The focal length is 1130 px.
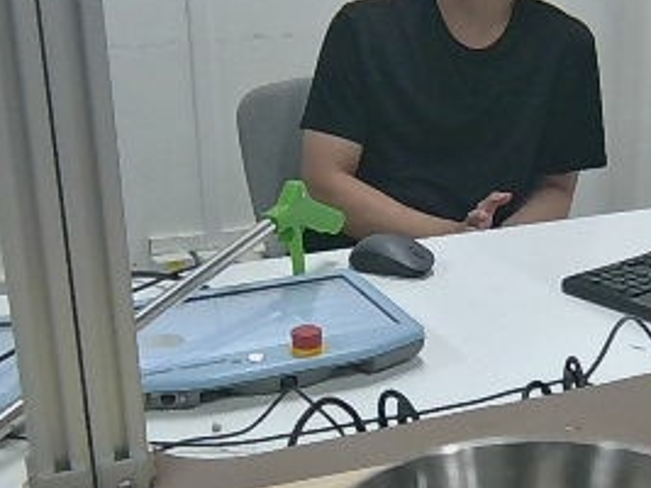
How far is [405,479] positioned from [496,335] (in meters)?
1.031

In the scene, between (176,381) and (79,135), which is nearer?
(79,135)

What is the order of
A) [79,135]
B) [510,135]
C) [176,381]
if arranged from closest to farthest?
[79,135]
[176,381]
[510,135]

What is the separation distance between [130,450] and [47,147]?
175 mm

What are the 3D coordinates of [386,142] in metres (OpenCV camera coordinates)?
(0.100, -0.163, 1.848)

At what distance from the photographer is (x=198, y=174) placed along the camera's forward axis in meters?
2.661

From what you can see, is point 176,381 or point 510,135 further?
point 510,135

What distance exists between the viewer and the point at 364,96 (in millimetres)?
1843

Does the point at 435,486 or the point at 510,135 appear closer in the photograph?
the point at 435,486

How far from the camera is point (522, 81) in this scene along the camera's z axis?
6.036 feet

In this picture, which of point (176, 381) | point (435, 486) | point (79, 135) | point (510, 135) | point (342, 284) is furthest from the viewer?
point (510, 135)

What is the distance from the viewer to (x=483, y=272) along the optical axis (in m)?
1.351

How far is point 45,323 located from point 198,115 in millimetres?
2045

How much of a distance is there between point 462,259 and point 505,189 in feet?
1.644

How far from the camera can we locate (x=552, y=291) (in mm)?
1278

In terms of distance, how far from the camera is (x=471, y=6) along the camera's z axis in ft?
5.897

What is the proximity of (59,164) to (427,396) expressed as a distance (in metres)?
0.516

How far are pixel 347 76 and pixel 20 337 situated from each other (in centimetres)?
129.4

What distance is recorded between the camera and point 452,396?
101.9cm

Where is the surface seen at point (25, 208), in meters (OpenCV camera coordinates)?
(-0.149, -0.017, 0.591)

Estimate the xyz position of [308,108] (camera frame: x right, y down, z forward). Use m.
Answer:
(-0.026, -0.220, 1.883)

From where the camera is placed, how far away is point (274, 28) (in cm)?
263.3

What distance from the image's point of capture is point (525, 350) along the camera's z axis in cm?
111.5
